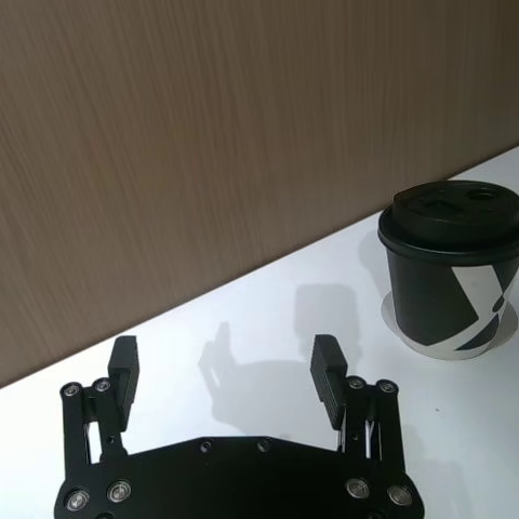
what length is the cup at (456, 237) Physically, the cup at (456, 237) is about 4.8 inches in length.
